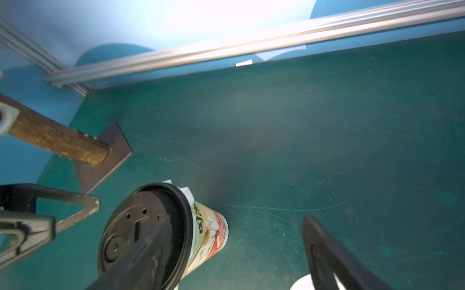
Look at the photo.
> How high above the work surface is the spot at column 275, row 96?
0.0 cm
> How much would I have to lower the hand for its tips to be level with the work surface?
21.4 cm
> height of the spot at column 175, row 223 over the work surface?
17.4 cm
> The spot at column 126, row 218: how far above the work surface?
18.3 cm
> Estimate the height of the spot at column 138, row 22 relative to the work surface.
14.1 cm
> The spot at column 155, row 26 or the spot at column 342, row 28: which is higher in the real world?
The spot at column 155, row 26
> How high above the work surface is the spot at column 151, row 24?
13.2 cm
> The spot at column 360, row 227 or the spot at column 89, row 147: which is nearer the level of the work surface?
The spot at column 360, row 227
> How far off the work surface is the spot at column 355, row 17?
8.6 cm
